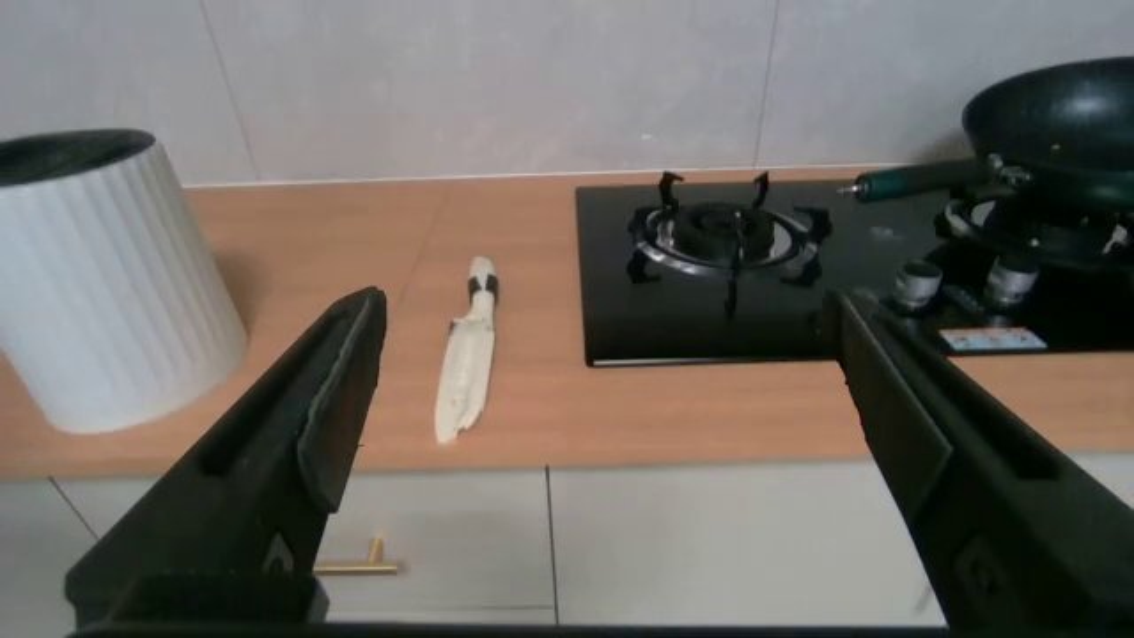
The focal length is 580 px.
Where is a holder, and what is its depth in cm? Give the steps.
Position in the image: (108, 275)
Edge pixels: (33, 137), (158, 417)
Size in pixels = √((158 - 33)² + (417 - 137)²) = 307 px
Real size ≈ 23.4 cm
Distance = focal length · real size / size in pixels = 580 · 23.4 / 307 = 44.2 cm
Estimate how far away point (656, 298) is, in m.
0.587
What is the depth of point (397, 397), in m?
0.471
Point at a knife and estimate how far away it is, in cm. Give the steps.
Position in the image: (468, 346)
Edge pixels: (446, 348), (492, 355)
Size in pixels = √((492 - 446)² + (355 - 348)²) = 47 px
Real size ≈ 4.0 cm
Distance = focal length · real size / size in pixels = 580 · 4.0 / 47 = 49.4 cm
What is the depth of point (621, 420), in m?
0.448
